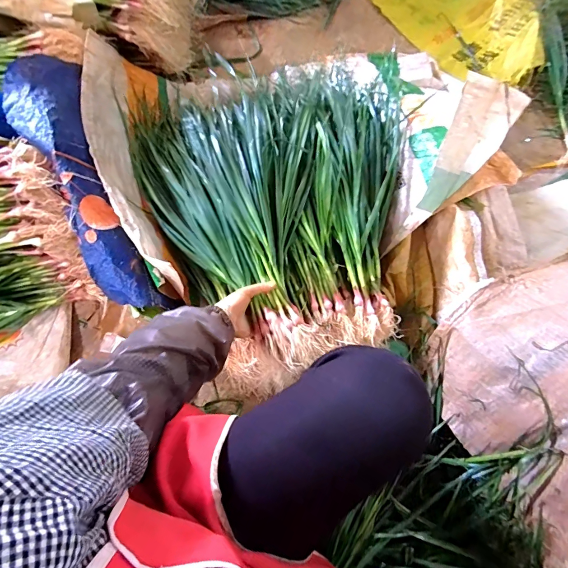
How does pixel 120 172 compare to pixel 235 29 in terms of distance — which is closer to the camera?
pixel 120 172

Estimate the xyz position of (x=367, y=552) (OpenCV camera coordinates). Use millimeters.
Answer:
(133, 428, 557)

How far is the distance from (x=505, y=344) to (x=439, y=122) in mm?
459

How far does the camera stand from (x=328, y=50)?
3.173ft

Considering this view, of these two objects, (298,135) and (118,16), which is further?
(118,16)

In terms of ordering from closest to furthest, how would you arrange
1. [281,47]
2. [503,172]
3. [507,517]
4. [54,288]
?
1. [507,517]
2. [503,172]
3. [54,288]
4. [281,47]

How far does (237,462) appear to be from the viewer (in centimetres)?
31.1

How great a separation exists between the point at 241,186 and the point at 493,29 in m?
0.89

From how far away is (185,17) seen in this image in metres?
0.87

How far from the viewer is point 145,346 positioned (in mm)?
414

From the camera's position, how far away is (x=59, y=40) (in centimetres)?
70.4

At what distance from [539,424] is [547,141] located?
2.403ft

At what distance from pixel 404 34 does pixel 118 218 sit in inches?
37.52

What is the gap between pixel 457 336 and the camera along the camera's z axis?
0.62 metres

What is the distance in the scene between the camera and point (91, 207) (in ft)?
1.93

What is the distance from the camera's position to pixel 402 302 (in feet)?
2.33

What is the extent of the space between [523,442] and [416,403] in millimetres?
403

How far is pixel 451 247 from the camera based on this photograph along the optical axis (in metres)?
0.67

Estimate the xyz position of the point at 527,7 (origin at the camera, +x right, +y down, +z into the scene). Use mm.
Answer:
(651, -739, 934)

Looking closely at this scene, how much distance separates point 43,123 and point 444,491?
935 millimetres

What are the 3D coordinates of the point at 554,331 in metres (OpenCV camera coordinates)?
(0.433, 0.076, 0.560)

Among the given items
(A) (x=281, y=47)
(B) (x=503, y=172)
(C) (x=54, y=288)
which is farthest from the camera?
(A) (x=281, y=47)

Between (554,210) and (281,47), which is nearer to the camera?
(554,210)
